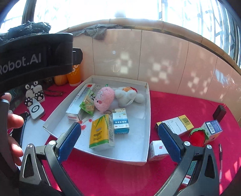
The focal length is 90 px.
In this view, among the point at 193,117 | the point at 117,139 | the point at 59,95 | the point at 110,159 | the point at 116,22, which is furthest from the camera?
the point at 59,95

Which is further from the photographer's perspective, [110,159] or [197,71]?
[197,71]

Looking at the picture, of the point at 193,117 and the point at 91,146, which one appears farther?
the point at 193,117

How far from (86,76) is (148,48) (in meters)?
0.310

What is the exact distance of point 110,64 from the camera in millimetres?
375

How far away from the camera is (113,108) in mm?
292

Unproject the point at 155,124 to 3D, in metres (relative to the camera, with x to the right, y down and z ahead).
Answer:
(0.097, 0.069, 0.226)

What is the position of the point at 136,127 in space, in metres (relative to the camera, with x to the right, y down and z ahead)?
(0.045, 0.078, 0.236)

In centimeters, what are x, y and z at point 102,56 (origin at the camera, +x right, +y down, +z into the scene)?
(-7.3, -17.8, 35.9)

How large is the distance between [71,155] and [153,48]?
425 mm

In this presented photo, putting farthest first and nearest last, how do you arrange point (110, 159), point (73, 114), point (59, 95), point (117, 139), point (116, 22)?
point (59, 95), point (116, 22), point (73, 114), point (117, 139), point (110, 159)

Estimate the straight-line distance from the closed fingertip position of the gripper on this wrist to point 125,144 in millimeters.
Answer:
98

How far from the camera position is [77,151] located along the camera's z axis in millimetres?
174

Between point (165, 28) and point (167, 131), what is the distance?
1.270 ft

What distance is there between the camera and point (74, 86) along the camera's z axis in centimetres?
39.8

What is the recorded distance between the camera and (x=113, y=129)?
0.197 meters

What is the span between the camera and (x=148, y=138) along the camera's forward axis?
0.171m

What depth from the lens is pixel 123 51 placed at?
33.3 centimetres

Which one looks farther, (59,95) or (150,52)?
(59,95)

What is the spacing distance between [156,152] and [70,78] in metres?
0.417

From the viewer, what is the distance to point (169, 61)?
12.29 inches

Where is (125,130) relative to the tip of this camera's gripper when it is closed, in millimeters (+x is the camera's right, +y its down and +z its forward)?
(13, 39, 81)

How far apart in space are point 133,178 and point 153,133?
0.125m

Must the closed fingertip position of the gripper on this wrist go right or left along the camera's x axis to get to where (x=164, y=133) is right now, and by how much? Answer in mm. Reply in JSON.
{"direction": "right", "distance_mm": 50}

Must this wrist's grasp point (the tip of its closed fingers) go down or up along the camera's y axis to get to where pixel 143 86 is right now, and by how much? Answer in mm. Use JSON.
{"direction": "up", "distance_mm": 85}

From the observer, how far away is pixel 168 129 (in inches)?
3.54

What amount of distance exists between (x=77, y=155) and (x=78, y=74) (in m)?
0.338
